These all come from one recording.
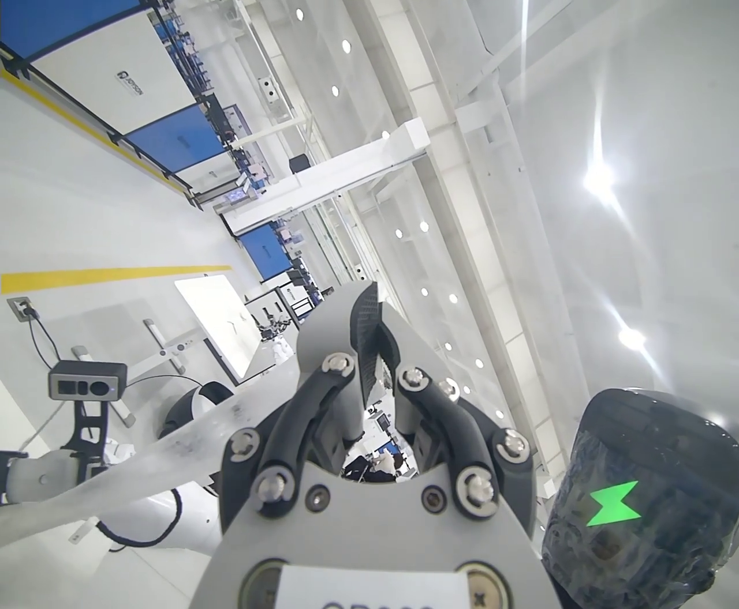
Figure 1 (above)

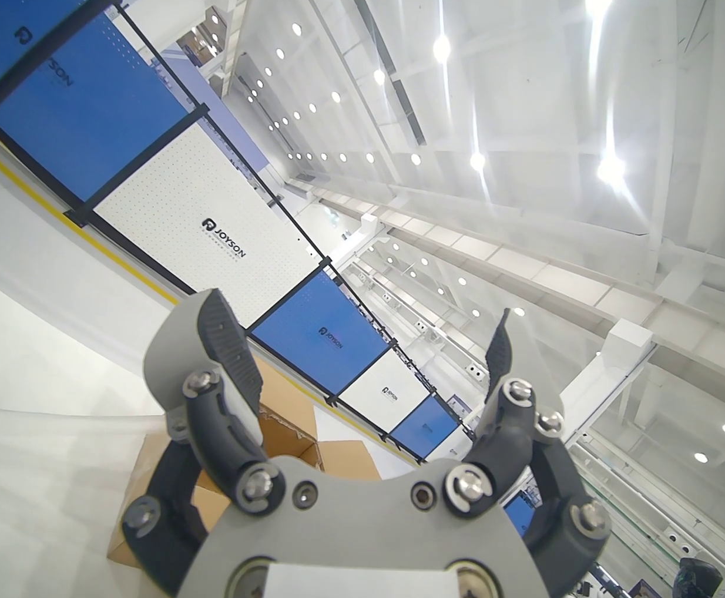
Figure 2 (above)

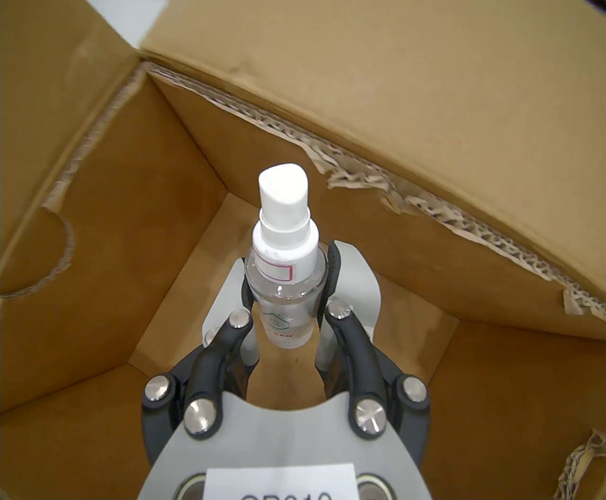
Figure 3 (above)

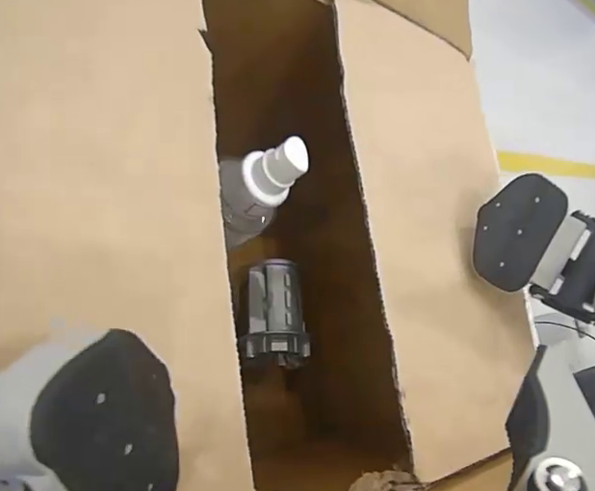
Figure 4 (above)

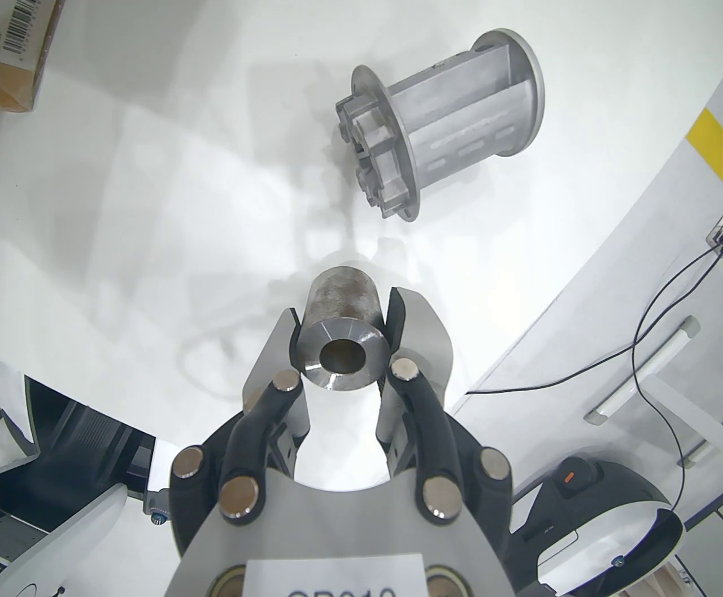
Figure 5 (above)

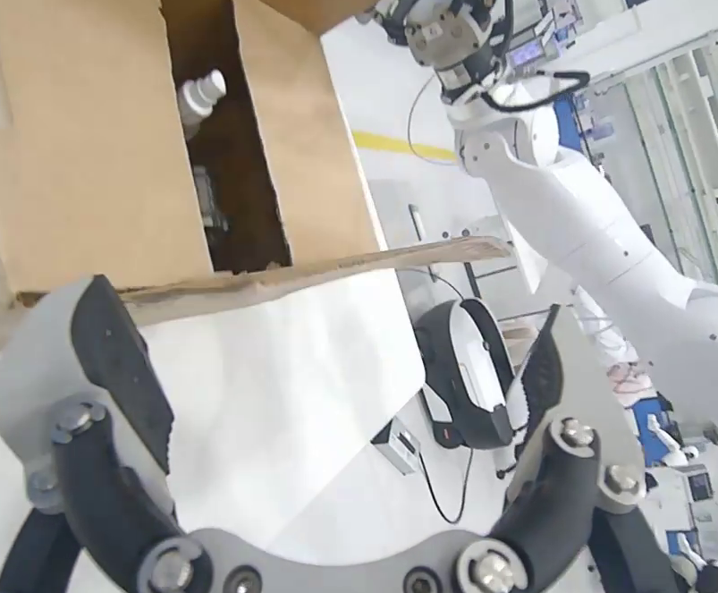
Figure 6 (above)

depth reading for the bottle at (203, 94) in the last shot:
1 foot
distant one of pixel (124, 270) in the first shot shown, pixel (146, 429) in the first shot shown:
pixel (124, 270) in the first shot shown
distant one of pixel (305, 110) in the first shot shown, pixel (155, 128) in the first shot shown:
pixel (305, 110) in the first shot shown
